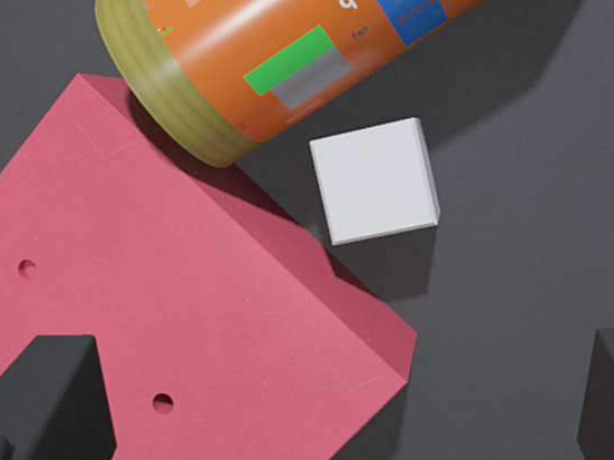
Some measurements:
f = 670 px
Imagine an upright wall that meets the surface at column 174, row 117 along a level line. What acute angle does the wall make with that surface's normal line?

32 degrees

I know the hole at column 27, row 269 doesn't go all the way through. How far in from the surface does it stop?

0.003 m

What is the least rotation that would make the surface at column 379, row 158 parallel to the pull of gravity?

90 degrees

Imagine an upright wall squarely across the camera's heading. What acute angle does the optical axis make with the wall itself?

16 degrees

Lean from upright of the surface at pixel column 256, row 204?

0 degrees

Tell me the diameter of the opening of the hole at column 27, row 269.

0.007 m

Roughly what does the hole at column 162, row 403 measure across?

0.007 m

